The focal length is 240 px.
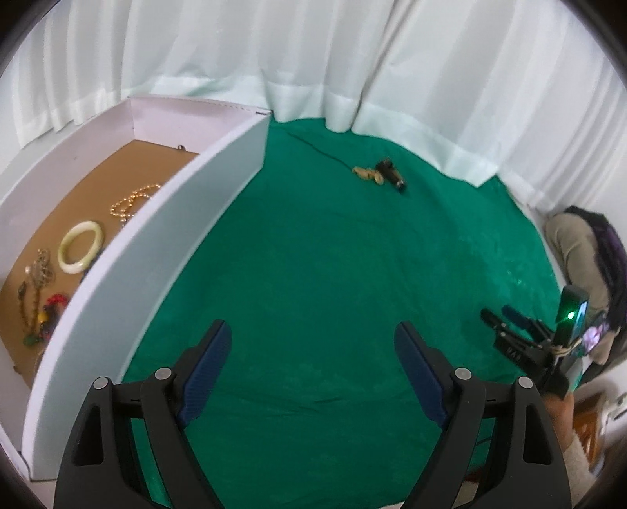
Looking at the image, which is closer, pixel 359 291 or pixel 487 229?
pixel 359 291

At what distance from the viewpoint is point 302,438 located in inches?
6.86

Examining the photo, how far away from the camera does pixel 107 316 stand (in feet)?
0.411

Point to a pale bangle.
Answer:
(80, 247)

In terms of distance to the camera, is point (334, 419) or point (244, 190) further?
point (244, 190)

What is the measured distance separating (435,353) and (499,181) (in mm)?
891

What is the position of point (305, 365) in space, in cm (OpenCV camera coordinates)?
(-0.4, 10.2, 21.9)

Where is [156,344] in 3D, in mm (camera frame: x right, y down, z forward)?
(-149, 83, 191)

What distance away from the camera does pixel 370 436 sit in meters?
0.185

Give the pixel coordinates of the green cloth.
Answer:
(314, 274)

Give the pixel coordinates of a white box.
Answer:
[188, 219]

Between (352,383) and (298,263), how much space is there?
0.482 feet

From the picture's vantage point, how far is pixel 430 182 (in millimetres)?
472

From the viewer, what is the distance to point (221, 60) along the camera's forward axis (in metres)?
0.382

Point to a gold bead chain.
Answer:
(131,204)

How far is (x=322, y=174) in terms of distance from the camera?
0.395 metres

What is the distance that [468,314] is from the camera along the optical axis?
0.297 metres

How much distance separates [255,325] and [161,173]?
0.928 ft

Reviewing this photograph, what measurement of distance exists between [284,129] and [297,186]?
0.637 feet

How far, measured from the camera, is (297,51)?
36.1 centimetres

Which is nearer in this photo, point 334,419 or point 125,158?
point 334,419
